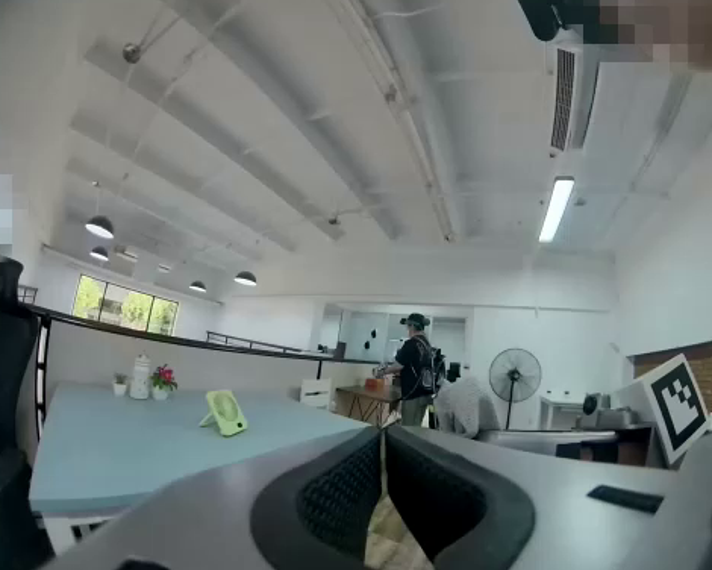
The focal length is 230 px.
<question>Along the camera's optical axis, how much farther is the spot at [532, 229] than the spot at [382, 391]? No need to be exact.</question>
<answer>0.8 metres</answer>
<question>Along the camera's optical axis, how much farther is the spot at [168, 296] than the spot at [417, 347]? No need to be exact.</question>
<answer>3.0 metres</answer>
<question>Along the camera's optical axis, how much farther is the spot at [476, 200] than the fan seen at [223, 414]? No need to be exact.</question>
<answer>2.4 metres</answer>
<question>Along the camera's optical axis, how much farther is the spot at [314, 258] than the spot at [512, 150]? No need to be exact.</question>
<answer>3.6 metres</answer>
